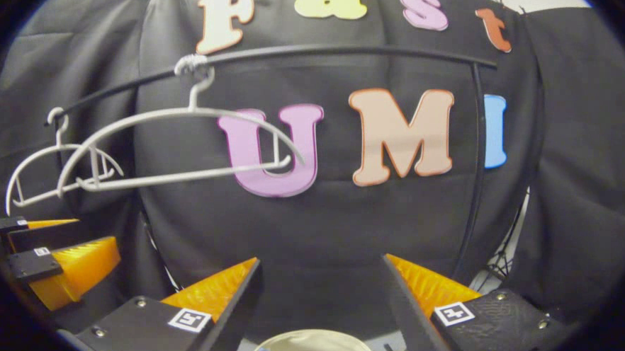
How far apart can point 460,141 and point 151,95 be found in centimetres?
104.0

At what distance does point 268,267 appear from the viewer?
2.346ft

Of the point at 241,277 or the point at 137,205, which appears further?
the point at 137,205

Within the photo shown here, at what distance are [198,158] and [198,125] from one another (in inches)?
4.50

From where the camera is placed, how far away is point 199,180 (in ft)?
2.051

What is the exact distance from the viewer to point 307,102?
0.623 metres

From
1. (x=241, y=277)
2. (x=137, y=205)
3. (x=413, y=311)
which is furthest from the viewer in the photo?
(x=137, y=205)

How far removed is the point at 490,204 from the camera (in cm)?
70.3

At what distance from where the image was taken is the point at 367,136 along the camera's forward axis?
0.626 meters

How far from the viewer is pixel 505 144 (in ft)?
2.130

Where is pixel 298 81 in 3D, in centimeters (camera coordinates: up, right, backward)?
(31.1, -4.1, -61.0)

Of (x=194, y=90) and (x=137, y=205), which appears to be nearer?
(x=194, y=90)

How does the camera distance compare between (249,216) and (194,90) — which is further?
(249,216)

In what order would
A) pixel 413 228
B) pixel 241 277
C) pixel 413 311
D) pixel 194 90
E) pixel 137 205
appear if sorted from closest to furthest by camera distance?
pixel 413 311 → pixel 241 277 → pixel 194 90 → pixel 137 205 → pixel 413 228

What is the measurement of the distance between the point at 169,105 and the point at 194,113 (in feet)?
1.515

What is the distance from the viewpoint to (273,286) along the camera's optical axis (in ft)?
2.392

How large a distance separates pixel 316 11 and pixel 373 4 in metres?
0.213

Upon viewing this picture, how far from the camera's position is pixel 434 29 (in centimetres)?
58.5

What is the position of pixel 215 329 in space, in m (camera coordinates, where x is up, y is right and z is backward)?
(-0.072, -0.040, -0.066)

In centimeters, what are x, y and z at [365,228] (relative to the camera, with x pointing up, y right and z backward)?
(-19.7, 16.9, -70.4)

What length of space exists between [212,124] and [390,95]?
21.08 inches

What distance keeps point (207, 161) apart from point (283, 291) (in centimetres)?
58.0

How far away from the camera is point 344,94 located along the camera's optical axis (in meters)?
0.612
